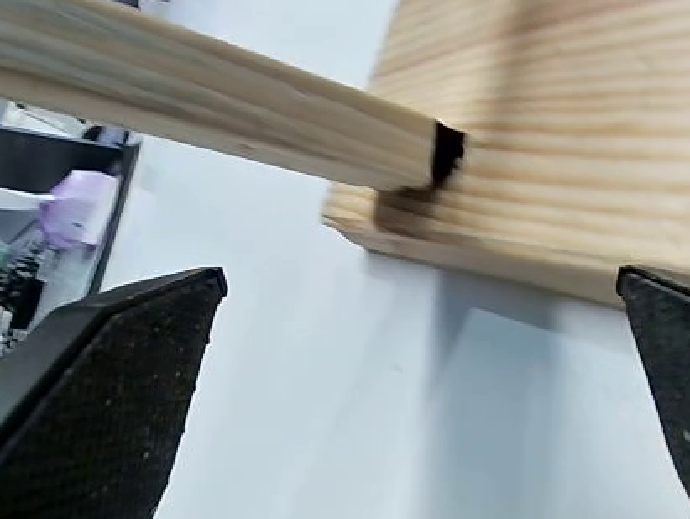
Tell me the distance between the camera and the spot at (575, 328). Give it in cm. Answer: 12 cm
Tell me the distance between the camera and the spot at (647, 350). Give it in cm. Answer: 8 cm
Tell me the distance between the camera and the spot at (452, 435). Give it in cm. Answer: 14 cm
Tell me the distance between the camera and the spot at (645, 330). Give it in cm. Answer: 8 cm
